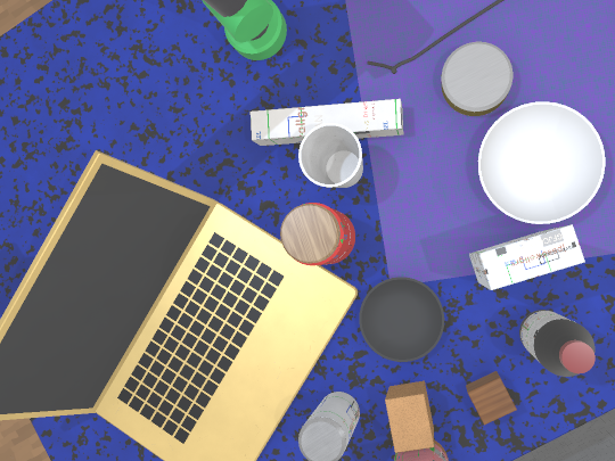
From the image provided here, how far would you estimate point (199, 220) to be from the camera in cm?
81.3

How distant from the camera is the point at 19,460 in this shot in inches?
74.16

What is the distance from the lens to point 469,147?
0.770 meters

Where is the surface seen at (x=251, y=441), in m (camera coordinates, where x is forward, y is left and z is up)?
(0.801, 0.074, -0.276)

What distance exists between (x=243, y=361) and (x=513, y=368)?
0.346 metres

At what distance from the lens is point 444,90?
0.748m

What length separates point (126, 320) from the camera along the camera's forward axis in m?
0.802

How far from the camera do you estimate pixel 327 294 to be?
788 millimetres

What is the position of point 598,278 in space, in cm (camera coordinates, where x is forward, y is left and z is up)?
(73.3, -35.6, -5.9)

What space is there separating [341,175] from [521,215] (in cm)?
23.1

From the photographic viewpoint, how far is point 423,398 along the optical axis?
69.6 centimetres

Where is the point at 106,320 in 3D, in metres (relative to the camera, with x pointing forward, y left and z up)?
(0.774, 0.250, -0.112)

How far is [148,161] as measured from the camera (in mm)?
857

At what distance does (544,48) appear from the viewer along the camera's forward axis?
29.78 inches

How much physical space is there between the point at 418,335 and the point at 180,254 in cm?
32.8
